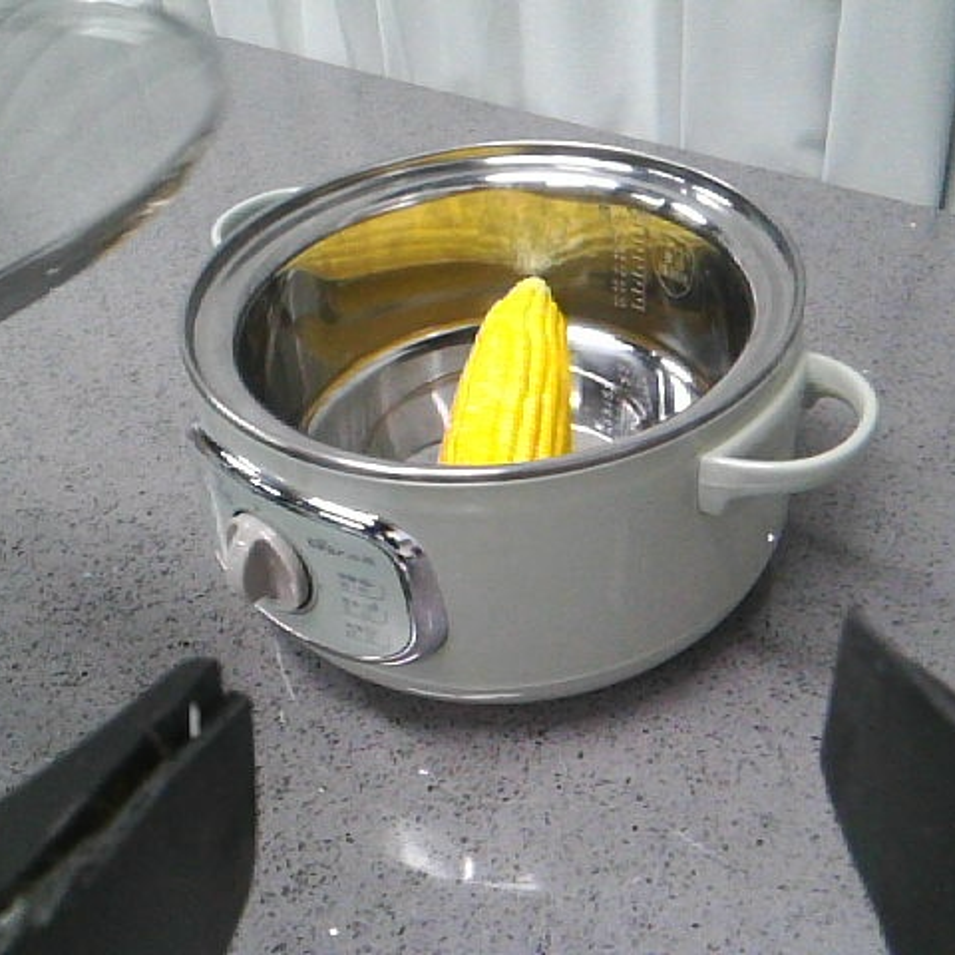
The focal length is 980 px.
[request] Which direction, left or right in the image, do you nudge the corn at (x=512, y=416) to move it farther from the knob?
[reply] right
[request] If someone at the camera is told to take the rightmost of the two, which do they pick, the corn or the knob?
[reply] the corn
[request] If the image is read out row by row starting from the top, is the knob reached before the corn?
[reply] no
